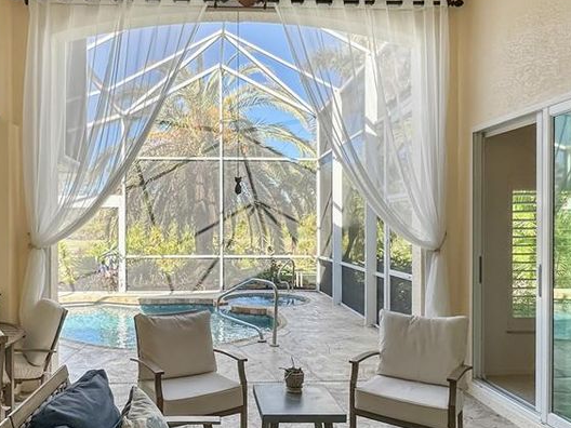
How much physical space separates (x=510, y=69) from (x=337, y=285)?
207 inches

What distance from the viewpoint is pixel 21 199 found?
424 cm

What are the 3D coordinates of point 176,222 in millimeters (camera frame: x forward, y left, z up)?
(8781, 1886, -155)

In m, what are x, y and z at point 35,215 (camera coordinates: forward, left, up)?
(4.10, 2.08, -0.01)

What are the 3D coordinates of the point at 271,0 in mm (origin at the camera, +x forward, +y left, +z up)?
(4668, 149, 1778)

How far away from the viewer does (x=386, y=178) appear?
471cm

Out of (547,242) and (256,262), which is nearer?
(547,242)

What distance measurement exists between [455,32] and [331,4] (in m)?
1.15

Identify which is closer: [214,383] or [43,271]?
[214,383]

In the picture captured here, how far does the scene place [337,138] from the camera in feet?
15.2

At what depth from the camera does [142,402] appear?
1849 mm

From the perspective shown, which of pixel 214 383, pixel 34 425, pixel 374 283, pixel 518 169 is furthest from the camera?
pixel 374 283

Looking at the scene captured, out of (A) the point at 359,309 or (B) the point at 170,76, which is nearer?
(B) the point at 170,76

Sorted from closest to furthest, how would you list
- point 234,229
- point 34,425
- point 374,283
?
1. point 34,425
2. point 374,283
3. point 234,229

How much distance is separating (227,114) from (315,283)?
3.45 meters

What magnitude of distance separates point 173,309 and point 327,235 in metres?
3.10

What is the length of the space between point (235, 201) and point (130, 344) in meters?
3.53

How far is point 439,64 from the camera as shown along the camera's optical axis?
4.83 meters

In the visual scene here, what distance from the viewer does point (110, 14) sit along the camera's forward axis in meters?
4.37

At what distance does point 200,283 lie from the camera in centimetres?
873

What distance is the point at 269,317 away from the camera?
815 centimetres

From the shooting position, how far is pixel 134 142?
4.29 meters

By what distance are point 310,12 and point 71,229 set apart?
2.71 metres
